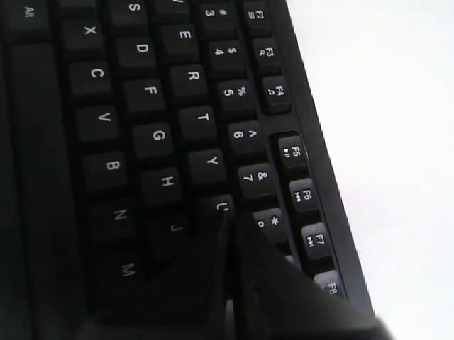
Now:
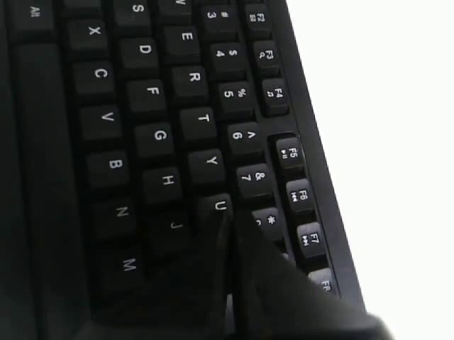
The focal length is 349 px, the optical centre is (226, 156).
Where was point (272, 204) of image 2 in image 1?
[275, 204]
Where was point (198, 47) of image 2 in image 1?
[197, 45]
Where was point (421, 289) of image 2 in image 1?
[431, 290]
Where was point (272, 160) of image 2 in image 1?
[274, 159]
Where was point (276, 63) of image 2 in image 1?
[276, 60]
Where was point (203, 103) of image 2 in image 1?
[202, 102]
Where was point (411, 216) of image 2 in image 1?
[419, 215]
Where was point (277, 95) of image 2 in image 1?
[278, 93]
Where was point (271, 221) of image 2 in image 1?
[274, 222]
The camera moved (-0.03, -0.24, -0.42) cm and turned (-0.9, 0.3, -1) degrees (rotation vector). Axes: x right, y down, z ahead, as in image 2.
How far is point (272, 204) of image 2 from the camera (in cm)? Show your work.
Match in image 1: (275, 204)
Lens distortion: small
Without the rotation = (275, 204) rotated by (0.9, -0.3, 1) degrees = (272, 199)
Shift in y = 199 - 204 = -5 px, too small to triangulate
Estimated depth: about 15.0 cm
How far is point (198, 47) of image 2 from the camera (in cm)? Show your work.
Match in image 1: (197, 45)
Lens distortion: small
Without the rotation = (197, 45) rotated by (0.9, -0.3, 1) degrees = (197, 38)
Shift in y = 38 - 47 = -9 px, too small to triangulate
Estimated depth: about 15.6 cm
